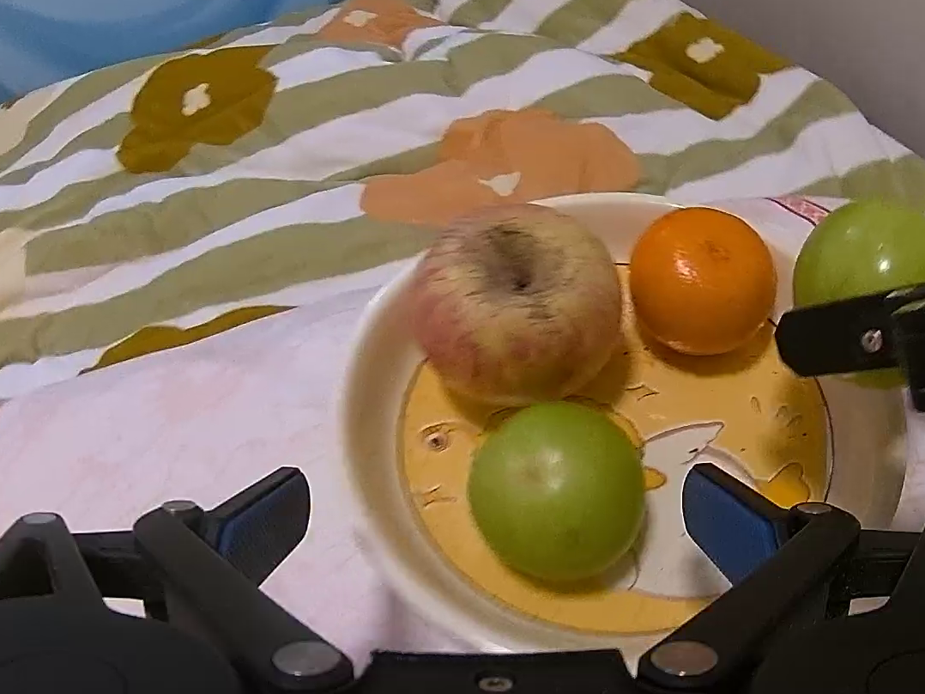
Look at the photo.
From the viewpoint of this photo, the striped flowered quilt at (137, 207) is 0.664 metres away.
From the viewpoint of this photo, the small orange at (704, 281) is 0.220 metres away.
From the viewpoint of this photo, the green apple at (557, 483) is 0.169 metres away.
